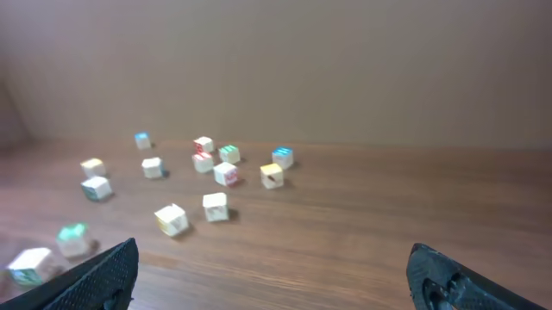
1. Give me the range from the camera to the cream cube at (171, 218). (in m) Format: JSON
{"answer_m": 0.383}
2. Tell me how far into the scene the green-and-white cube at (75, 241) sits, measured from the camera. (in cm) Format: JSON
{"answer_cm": 36.7}
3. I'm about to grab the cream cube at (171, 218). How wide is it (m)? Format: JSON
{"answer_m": 0.037}
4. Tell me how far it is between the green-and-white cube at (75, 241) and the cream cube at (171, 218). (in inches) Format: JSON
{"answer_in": 5.0}
